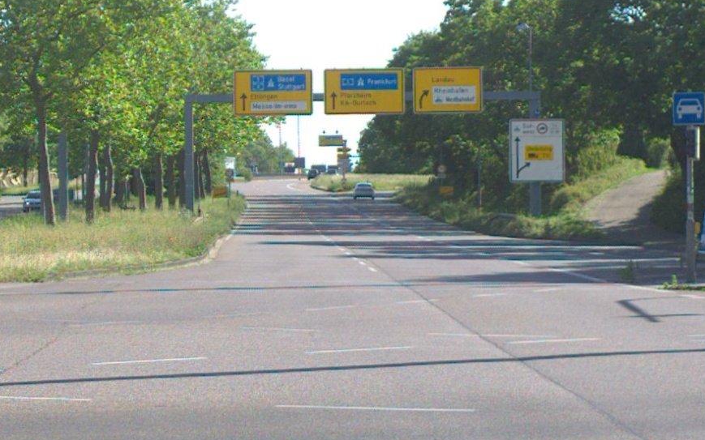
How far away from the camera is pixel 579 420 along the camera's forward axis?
19206 mm

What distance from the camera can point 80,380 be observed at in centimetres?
2307

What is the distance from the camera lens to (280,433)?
18.3 meters

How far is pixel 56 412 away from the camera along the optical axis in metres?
19.6

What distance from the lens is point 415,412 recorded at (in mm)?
19943

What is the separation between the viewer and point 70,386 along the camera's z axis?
22.3 meters

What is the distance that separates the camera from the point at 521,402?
20.7 m

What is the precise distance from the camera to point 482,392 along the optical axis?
21.6 m
